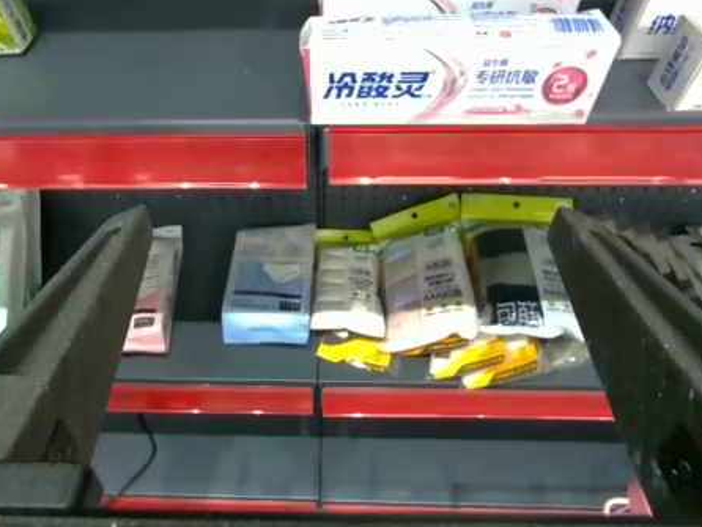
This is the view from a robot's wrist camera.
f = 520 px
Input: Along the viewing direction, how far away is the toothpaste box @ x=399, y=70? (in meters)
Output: Depth: 0.319m.
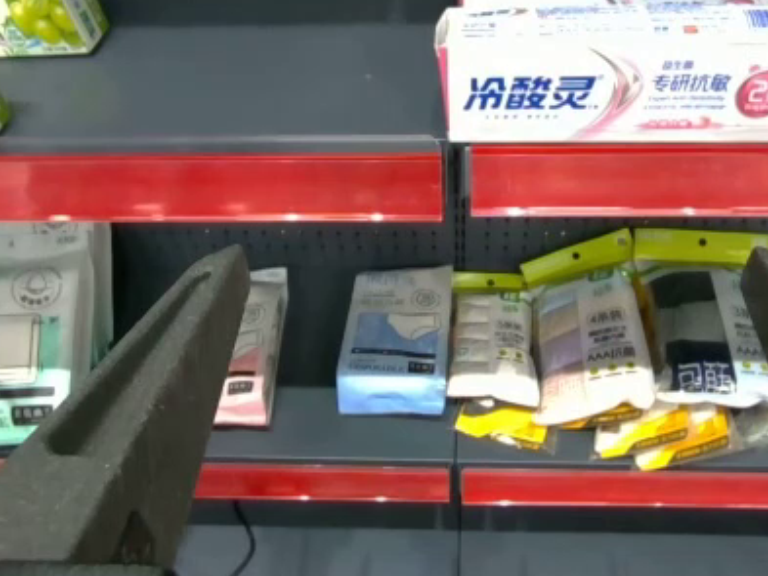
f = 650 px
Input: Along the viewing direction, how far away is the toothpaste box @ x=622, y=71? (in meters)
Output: Depth: 0.319m.
